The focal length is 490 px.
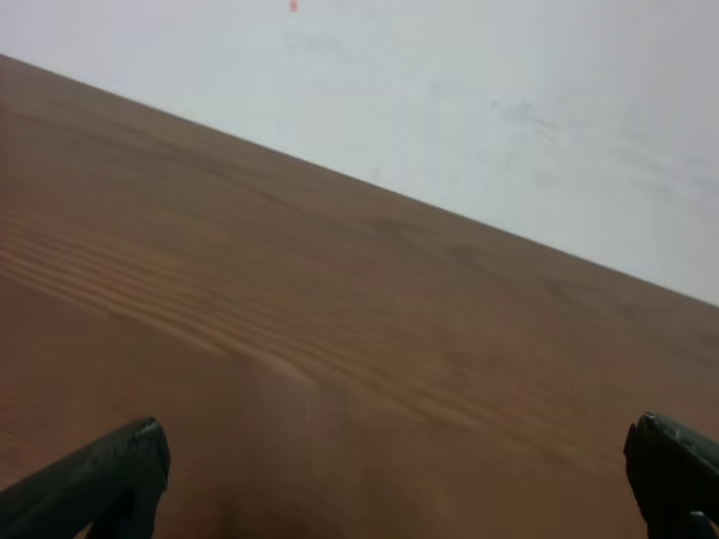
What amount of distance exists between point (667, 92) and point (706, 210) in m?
0.153

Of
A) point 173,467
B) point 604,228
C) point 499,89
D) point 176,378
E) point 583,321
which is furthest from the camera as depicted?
point 604,228

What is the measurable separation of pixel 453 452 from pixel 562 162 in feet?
1.261

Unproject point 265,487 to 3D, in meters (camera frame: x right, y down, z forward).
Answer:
(-0.048, 0.113, 0.256)

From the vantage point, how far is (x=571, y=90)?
508mm

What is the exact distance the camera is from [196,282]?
376 mm

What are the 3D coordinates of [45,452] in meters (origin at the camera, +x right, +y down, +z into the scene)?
(-0.150, 0.088, 0.244)

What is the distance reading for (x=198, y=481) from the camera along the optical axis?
9.86 inches

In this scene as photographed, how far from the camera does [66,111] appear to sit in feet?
1.783

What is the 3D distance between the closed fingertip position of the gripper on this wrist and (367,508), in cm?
19.1

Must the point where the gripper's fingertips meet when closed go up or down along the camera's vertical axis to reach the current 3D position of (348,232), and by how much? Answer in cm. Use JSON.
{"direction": "up", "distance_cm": 7.1}

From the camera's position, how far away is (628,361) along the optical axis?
44.1 centimetres

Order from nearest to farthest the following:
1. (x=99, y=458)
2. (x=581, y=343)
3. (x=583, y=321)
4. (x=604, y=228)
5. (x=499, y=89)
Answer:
(x=99, y=458), (x=581, y=343), (x=583, y=321), (x=499, y=89), (x=604, y=228)

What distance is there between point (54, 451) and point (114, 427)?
1.06 inches

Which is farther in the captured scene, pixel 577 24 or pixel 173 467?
pixel 577 24

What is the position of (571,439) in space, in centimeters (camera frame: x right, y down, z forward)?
(15.4, 12.3, 34.0)

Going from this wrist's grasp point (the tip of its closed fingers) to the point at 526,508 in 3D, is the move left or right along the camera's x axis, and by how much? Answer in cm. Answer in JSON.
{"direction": "right", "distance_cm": 9.4}

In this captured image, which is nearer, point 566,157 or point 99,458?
point 99,458

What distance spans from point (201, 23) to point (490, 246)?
1.344ft

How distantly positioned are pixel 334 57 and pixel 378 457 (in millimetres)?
429

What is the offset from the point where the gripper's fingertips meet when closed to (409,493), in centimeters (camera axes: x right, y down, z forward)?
(2.2, 9.4, 17.9)

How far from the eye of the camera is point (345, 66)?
543mm

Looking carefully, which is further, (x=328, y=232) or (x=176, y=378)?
(x=328, y=232)

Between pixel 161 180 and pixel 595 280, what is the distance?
19.33 inches

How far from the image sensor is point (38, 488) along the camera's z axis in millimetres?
69

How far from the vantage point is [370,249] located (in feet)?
1.581

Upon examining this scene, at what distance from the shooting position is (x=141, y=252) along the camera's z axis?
386 mm
